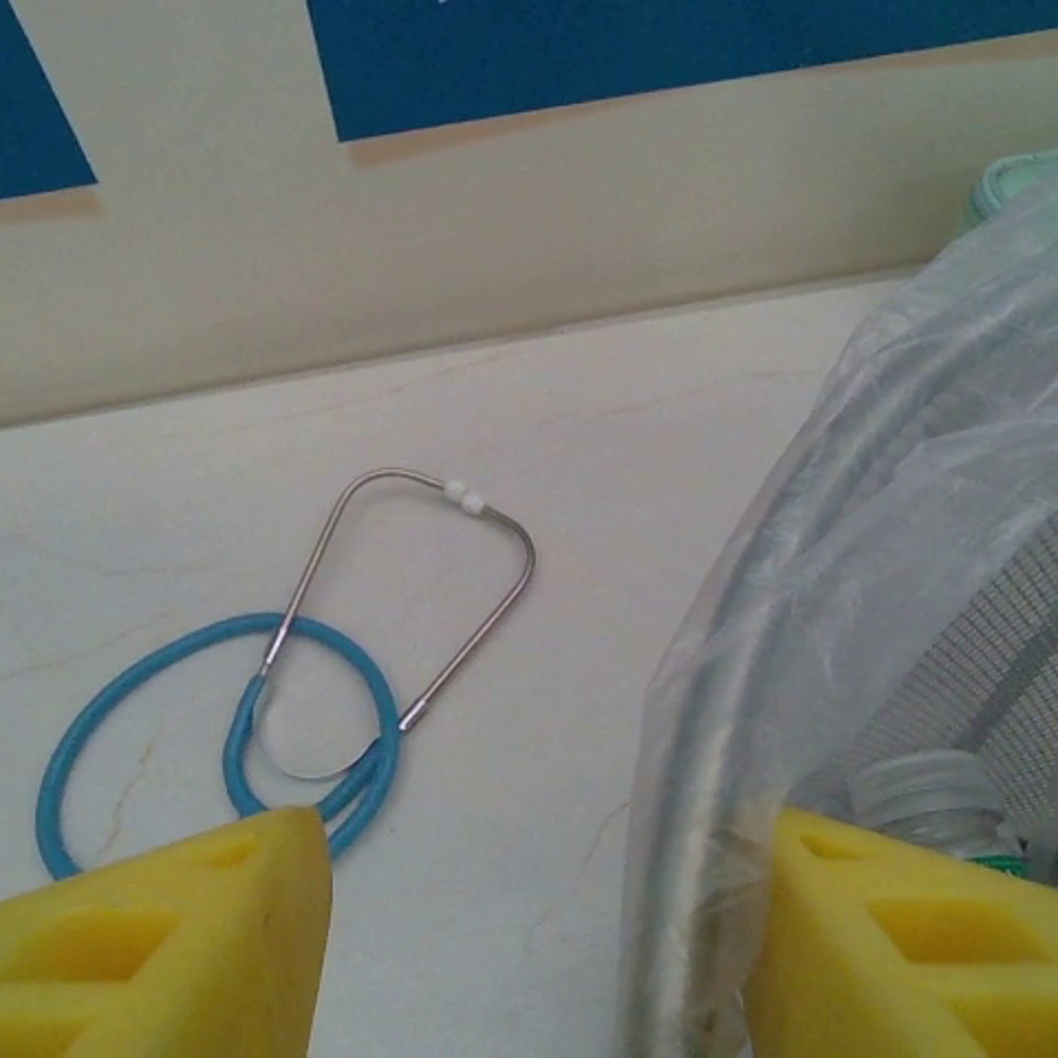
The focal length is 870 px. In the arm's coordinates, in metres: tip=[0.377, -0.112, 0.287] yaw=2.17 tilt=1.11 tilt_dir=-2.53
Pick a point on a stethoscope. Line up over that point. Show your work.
Stethoscope: pixel (355, 803)
Spot straight below the gripper: below the image
Gap right in the image: about -0.082 m
Gap up in the image: about 0.105 m
Image right, in the arm's axes = (cos(yaw), sin(yaw)) = (cos(2.17), sin(2.17)) = (-0.564, 0.826)
Image up, in the arm's axes = (-sin(yaw), cos(yaw)) = (-0.826, -0.564)
Move = gap right * image right + gap up * image up = -0.082 * (-0.564, 0.826) + 0.105 * (-0.826, -0.564) = (-0.040, -0.127) m
Target = tip + move = (0.377, -0.112) + (-0.040, -0.127) = (0.337, -0.239) m
Distance to move = sqrt((-0.040)^2 + (-0.127)^2) = 0.133 m
Lined up already (within 0.02 m)? 0.133 >= 0.02, so no
